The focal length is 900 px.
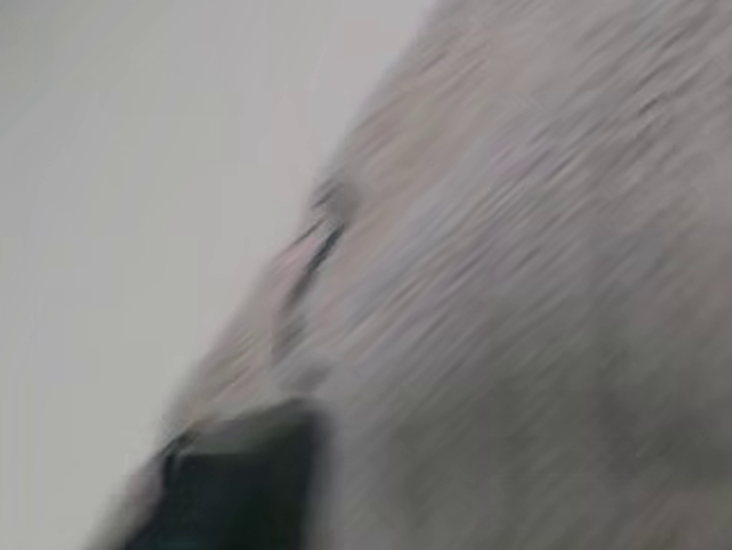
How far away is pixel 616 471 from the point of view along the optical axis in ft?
0.294

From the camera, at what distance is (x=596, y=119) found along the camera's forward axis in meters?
0.105

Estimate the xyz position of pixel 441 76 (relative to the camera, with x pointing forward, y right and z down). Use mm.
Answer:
(140, 12, -30)

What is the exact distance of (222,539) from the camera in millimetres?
72

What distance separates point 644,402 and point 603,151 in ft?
0.097

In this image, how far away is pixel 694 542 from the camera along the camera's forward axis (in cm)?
8.4

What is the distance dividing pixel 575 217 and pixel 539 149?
13 millimetres

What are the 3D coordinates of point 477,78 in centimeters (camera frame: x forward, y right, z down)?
(13.1, 1.6, -2.8)

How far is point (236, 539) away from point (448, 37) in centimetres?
9.6

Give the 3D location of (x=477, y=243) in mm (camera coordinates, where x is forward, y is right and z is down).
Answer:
(107, 13, -4)

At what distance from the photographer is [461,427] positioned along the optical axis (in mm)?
100

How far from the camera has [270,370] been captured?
13.0 cm

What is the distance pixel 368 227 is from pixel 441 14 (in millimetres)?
43

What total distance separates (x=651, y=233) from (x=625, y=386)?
0.017m

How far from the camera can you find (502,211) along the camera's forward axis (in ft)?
0.350

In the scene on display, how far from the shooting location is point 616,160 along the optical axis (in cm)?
10.0

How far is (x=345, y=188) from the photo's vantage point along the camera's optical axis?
0.141 m
